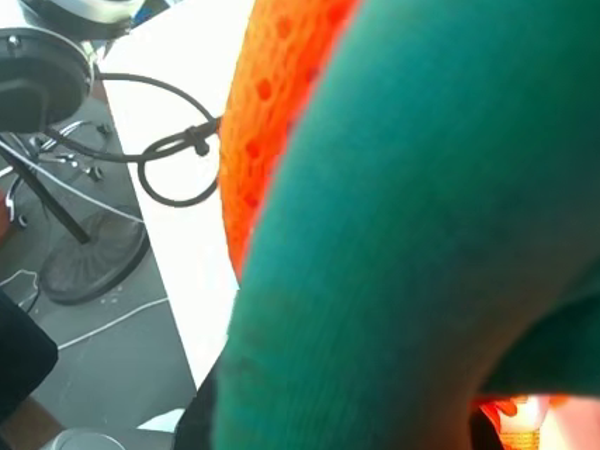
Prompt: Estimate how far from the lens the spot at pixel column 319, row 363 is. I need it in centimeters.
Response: ~5 cm

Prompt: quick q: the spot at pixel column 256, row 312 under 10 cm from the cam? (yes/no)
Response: yes

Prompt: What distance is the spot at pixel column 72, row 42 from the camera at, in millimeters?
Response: ~270 mm

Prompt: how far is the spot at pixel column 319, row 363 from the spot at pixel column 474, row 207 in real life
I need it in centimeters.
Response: ~2 cm

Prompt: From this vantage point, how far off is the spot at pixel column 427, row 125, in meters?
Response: ~0.05 m

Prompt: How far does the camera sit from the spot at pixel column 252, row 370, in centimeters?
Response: ~6 cm

